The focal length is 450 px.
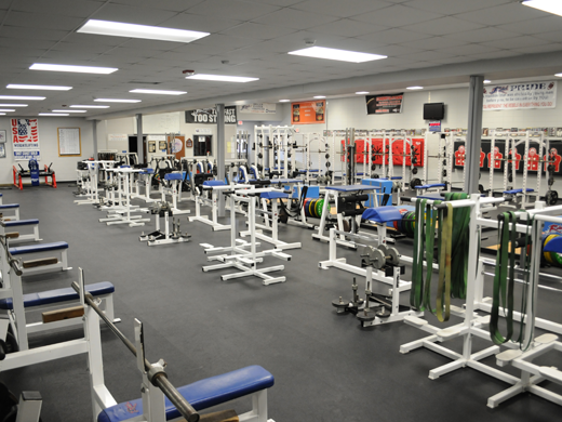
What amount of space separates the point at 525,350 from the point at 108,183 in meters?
10.3

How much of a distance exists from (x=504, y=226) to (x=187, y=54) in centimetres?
417

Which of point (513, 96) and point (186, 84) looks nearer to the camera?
point (186, 84)

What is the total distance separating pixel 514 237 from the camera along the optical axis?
2713mm

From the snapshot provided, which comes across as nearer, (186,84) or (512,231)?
(512,231)

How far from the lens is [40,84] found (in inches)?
331

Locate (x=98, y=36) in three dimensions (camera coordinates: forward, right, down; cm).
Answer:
(448, -178, -171)

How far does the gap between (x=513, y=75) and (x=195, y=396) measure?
5.76 meters

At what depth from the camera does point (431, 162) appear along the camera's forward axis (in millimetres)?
14399

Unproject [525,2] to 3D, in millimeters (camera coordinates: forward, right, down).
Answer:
(3296, 1822, -1548)

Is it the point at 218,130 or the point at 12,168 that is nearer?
the point at 218,130

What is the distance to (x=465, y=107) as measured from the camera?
13.2m

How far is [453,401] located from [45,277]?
5.11 m

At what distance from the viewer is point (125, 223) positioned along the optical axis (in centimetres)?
959

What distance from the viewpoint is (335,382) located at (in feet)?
10.5

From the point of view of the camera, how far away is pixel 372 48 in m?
4.98

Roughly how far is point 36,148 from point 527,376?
19.3 metres

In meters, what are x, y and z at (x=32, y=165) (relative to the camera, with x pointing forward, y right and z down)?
(17.21, -9.22, -1.71)

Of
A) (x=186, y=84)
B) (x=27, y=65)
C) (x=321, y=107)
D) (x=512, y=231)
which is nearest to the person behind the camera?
(x=512, y=231)

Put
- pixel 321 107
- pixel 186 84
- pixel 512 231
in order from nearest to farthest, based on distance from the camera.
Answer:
1. pixel 512 231
2. pixel 186 84
3. pixel 321 107

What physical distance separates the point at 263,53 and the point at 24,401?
430 cm

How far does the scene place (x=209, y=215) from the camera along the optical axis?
1033cm

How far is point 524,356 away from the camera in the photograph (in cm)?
288
